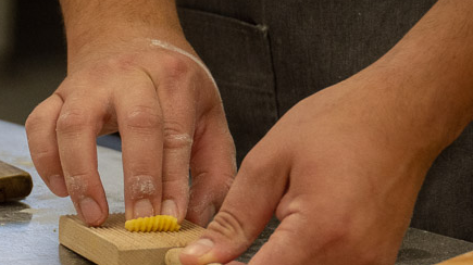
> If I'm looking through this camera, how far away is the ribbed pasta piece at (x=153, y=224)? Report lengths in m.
0.831m
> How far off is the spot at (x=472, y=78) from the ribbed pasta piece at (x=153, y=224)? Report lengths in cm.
20.5cm
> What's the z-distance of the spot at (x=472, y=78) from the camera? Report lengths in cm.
78.5cm
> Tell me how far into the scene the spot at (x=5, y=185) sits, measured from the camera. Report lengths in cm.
95.2cm
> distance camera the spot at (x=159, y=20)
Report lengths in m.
0.975m
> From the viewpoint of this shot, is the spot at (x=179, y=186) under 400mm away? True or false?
false
